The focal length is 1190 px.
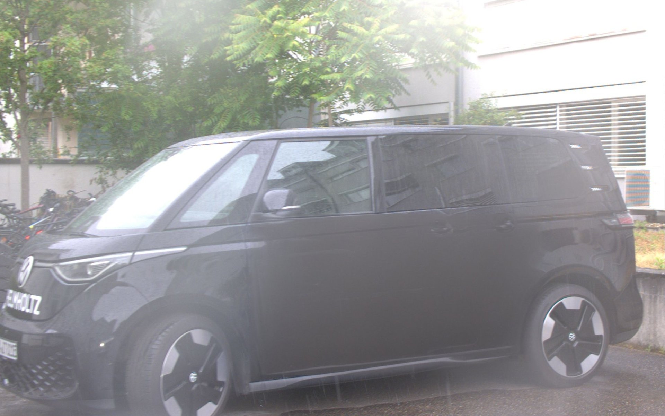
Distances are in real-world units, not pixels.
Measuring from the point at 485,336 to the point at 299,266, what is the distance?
143 centimetres

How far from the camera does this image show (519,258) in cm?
832

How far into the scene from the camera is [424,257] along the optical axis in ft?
25.7

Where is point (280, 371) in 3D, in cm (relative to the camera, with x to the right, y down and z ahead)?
(-31, 103, 737)

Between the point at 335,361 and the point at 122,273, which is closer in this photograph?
the point at 122,273

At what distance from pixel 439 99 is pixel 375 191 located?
15.4 metres

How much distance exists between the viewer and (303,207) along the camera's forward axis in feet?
24.4

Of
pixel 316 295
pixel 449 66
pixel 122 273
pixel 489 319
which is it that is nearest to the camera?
pixel 122 273

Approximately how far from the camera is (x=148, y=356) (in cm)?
694

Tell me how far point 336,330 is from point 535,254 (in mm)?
1665

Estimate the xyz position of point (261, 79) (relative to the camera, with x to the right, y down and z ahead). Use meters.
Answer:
(-1.16, -2.06, 19.94)

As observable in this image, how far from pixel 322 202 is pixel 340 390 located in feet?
6.15

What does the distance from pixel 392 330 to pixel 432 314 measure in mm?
383

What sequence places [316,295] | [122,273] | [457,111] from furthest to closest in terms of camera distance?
[457,111] → [316,295] → [122,273]

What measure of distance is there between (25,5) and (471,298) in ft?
44.4

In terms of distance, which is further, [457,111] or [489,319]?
[457,111]

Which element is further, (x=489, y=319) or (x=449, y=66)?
(x=449, y=66)

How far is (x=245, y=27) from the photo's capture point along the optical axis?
19195 mm

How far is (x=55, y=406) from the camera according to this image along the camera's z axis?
6.94 meters

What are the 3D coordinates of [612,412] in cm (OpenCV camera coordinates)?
(189, 139, 794)

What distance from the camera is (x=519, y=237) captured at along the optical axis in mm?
8213

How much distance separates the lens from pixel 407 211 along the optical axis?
7.79 meters

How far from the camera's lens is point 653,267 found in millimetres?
10813
